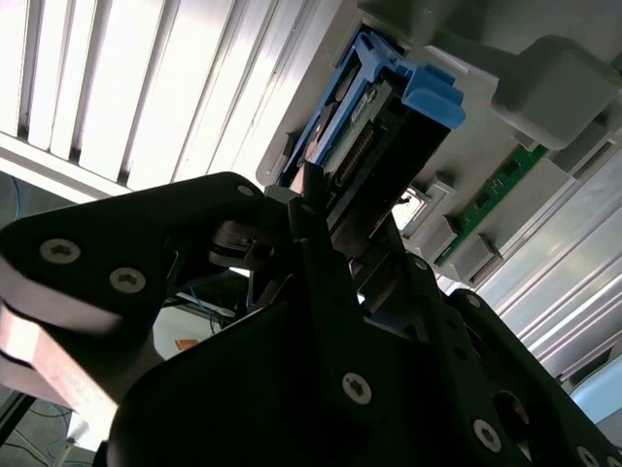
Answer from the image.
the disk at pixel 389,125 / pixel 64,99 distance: 26.6 centimeters.
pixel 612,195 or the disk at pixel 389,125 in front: The disk at pixel 389,125.
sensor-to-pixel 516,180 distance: 25.7 centimeters.
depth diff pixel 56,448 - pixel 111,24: 181.6 centimeters.
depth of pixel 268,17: 24.3 centimeters.
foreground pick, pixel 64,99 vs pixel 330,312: Pixel 330,312.
